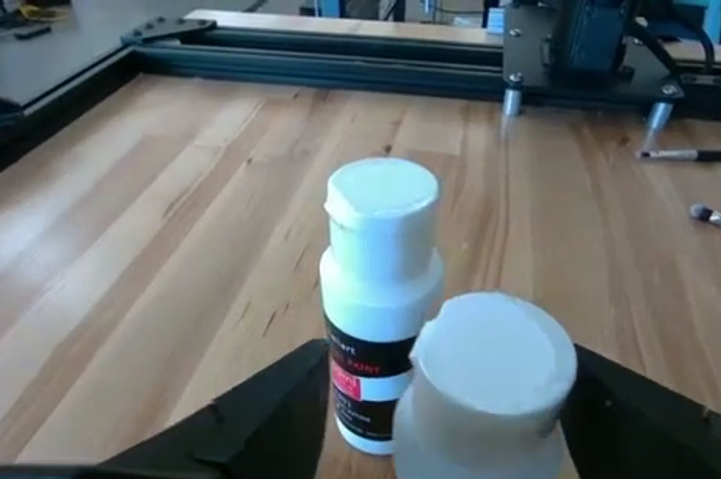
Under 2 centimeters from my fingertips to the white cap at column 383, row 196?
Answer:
No
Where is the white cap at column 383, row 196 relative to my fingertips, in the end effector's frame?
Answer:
1.4 centimeters left / 3.4 centimeters up / 2.2 centimeters forward
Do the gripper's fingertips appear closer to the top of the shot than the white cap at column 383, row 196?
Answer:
No
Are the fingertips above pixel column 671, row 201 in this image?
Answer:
No
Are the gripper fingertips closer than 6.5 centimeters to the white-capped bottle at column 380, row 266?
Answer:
Yes
